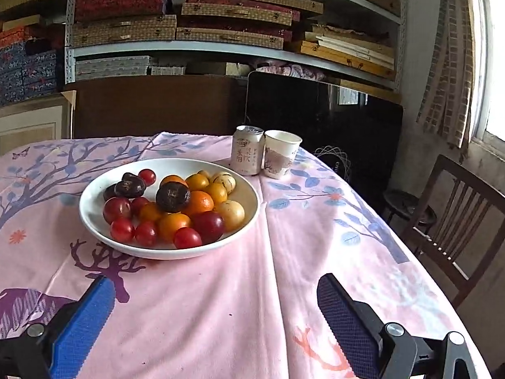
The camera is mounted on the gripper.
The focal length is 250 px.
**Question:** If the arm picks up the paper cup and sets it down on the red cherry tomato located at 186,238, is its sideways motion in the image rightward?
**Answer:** no

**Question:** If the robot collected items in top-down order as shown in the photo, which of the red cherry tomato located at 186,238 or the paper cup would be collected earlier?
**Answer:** the paper cup

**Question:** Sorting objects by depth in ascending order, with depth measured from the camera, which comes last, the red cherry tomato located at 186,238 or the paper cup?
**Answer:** the paper cup

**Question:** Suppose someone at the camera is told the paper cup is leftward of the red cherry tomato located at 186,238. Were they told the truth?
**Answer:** no

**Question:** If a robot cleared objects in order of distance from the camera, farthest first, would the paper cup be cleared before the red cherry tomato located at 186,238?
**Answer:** yes

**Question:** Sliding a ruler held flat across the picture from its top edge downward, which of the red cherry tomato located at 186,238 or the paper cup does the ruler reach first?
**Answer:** the paper cup

